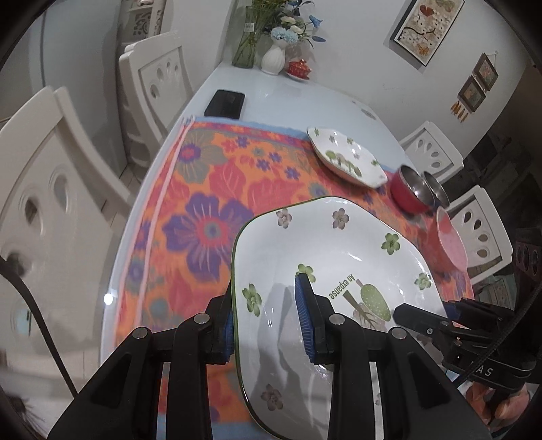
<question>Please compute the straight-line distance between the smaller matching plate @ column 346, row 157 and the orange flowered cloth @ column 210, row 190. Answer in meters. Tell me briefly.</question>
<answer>Best guess: 0.317 m.</answer>
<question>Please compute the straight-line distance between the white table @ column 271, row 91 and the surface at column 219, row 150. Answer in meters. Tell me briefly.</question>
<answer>Best guess: 0.402 m.</answer>
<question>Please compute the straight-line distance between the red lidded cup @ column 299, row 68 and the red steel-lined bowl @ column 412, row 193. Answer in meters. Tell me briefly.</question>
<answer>Best guess: 0.704 m.</answer>
